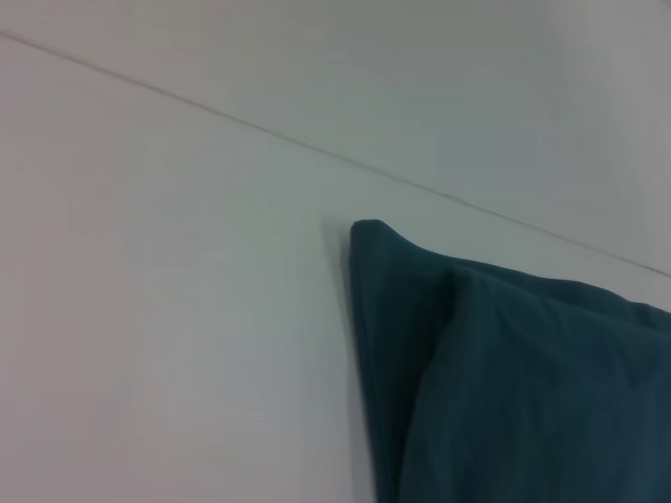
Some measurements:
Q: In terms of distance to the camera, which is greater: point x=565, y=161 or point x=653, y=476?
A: Point x=565, y=161, by depth.
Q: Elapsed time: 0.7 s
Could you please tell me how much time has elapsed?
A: The elapsed time is 0.7 s.
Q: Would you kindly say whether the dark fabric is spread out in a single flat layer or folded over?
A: The fabric looks folded over on itself.
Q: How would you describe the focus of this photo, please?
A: Slightly soft and blurry
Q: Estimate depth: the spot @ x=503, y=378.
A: About 25.7 centimeters.
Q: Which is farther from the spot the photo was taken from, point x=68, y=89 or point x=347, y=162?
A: Point x=347, y=162 is further away.
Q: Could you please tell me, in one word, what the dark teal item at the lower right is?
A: Cloth
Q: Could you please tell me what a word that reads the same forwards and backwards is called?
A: A palindrome
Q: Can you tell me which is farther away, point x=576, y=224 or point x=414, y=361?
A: I think point x=576, y=224.
